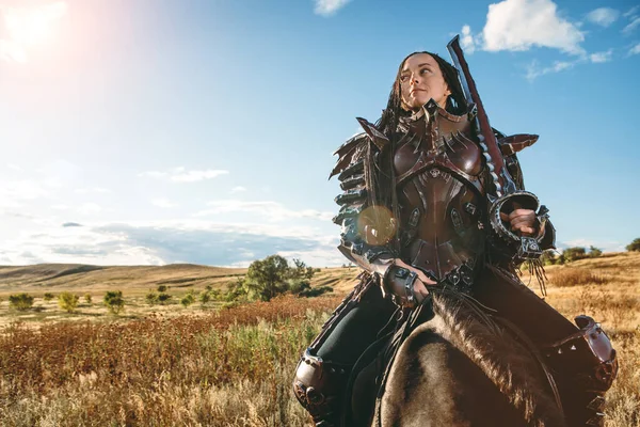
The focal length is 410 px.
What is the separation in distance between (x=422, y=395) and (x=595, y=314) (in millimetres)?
17066

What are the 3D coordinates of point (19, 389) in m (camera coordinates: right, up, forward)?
(-6.20, -3.62, 8.47)

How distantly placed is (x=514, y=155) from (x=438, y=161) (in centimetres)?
68

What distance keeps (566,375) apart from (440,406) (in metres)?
0.69

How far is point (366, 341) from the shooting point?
2428 mm

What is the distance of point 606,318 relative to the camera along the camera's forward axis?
14.3m

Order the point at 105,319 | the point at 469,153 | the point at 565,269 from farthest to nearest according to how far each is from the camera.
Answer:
the point at 565,269, the point at 105,319, the point at 469,153

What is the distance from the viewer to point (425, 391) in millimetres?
1666

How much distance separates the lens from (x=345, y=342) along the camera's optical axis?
7.97 ft

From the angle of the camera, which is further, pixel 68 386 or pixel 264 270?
pixel 264 270

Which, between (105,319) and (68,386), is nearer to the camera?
(68,386)

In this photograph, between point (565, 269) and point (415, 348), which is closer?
point (415, 348)

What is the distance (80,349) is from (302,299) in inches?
595

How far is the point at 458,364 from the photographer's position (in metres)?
1.63

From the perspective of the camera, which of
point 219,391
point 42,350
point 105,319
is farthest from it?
point 105,319

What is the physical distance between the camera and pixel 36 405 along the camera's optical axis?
7344mm

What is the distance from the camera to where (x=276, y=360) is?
9.28 m

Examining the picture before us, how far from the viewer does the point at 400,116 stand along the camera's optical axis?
2949 millimetres

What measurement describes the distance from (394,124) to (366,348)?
5.32 feet

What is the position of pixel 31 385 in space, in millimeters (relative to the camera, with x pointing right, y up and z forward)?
(-6202, -3703, 8820)

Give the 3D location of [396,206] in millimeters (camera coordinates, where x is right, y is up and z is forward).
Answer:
(489, 44, 2633)

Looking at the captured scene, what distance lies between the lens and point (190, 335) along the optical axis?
1083 centimetres

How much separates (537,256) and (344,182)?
50.9 inches
